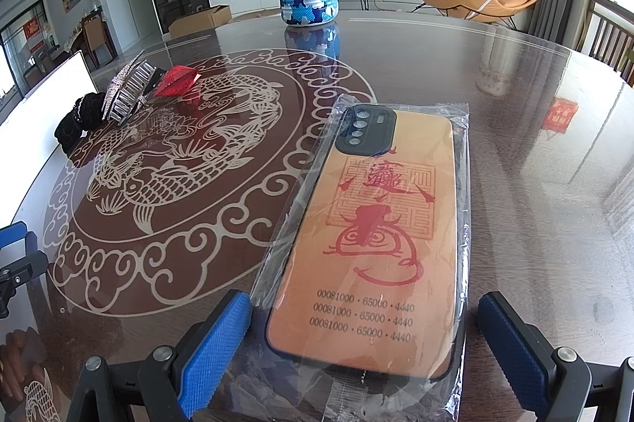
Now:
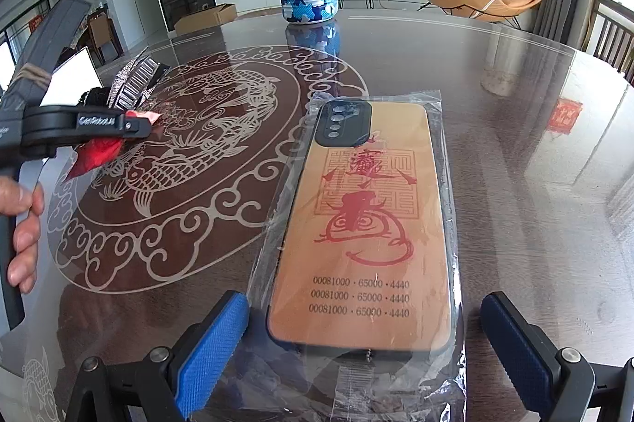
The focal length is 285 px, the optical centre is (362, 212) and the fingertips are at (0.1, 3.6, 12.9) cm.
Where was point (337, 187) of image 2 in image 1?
[352, 198]
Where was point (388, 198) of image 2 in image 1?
[403, 215]
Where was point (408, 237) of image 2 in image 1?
[419, 258]
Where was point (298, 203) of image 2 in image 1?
[310, 211]
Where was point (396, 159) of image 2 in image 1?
[416, 174]
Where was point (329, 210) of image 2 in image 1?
[341, 222]
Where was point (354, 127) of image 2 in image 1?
[377, 136]
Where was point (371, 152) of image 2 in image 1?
[390, 164]
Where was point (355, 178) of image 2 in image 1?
[372, 190]
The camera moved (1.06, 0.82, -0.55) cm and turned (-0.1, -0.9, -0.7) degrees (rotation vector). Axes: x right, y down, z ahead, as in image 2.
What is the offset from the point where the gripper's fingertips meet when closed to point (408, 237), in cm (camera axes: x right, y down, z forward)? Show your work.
Match in image 1: (419, 258)
Lens distortion: small
Without the rotation = (419, 258) rotated by (0.1, 0.9, 0.7) degrees = (423, 258)
Shift in y = 258 - 237 = 21 px
Pixels from centre = 258 - 212 = 46 px
Depth = (focal length × move down - pixels from centre × move ahead) / shift = (285 × 0.82 - 46 × (-0.55)) / 21 = (233.7 - (-25.3)) / 21 = 259 / 21 = 12.3 cm
Right of the camera = (x - centre x) × depth / focal length = (408 - 362) × 12.3 / 285 = 2.0 cm
Down from the camera = (y - centre y) × depth / focal length = (237 - 212) × 12.3 / 285 = 1.1 cm
From the fingertips = (right, down, depth) - fingertips = (2.0, 1.1, 12.3) - (0.1, 3.6, 12.9) = (1.9, -2.5, -0.6) cm
Between the fingers? no
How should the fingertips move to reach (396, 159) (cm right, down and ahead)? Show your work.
Match in image 1: (416, 174)
Lens distortion: small
Without the rotation = (416, 174) rotated by (0.1, 0.9, 0.7) degrees = (421, 174)
Shift in x = 421 - 396 = 25 px
Pixels from centre = 421 - 362 = 59 px
Depth = (focal length × move right - pixels from centre × move ahead) / shift = (285 × 1.06 - 59 × (-0.55)) / 25 = (302.1 - (-32.45)) / 25 = 334.55 / 25 = 13.4 cm
Right of the camera = (x - centre x) × depth / focal length = (396 - 362) × 13.4 / 285 = 1.6 cm
Down from the camera = (y - centre y) × depth / focal length = (159 - 212) × 13.4 / 285 = -2.5 cm
From the fingertips = (right, down, depth) - fingertips = (1.6, -2.5, 13.4) - (0.1, 3.6, 12.9) = (1.5, -6.1, 0.5) cm
Between the fingers? no
